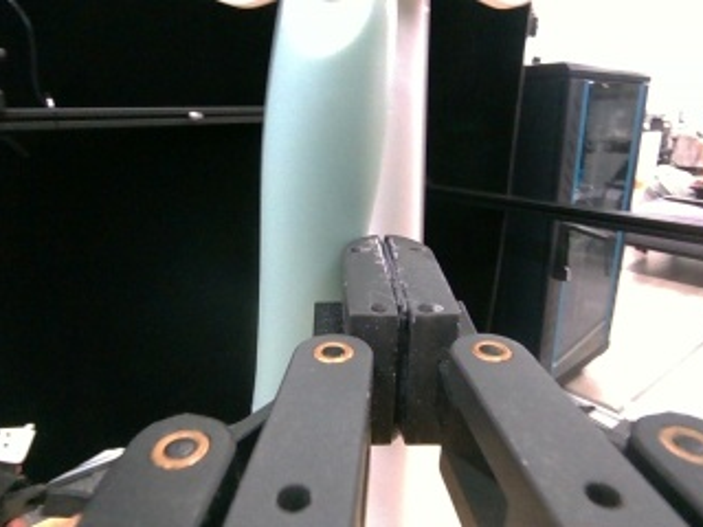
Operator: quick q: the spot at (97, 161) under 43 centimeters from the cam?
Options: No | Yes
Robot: No
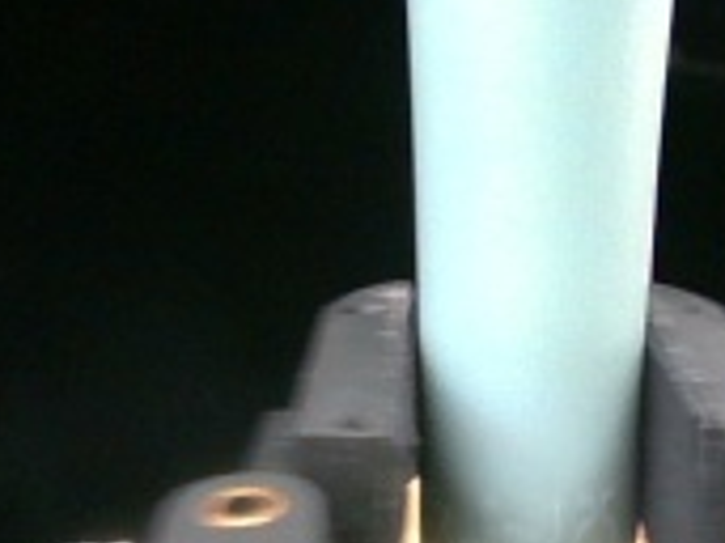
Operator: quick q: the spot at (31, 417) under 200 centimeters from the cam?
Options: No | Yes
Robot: Yes
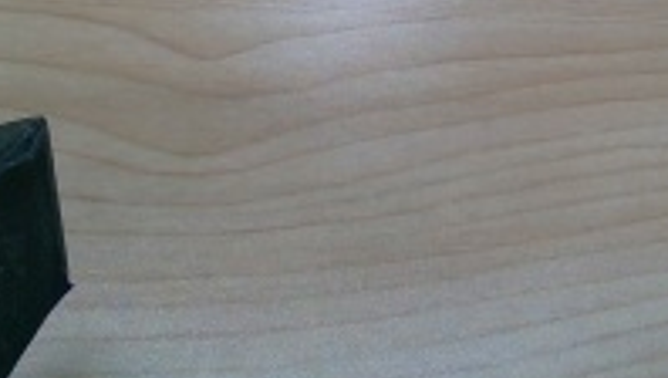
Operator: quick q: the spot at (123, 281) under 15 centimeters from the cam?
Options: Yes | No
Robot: Yes
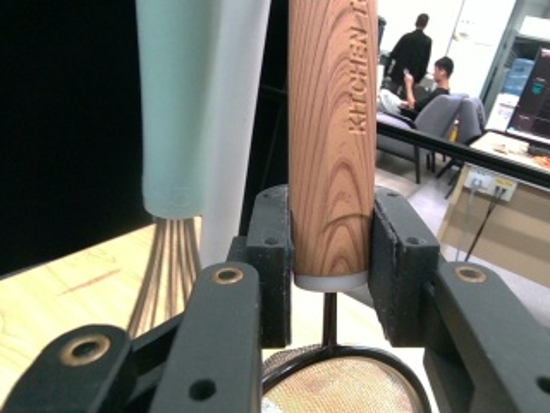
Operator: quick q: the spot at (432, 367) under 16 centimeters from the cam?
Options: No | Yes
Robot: Yes
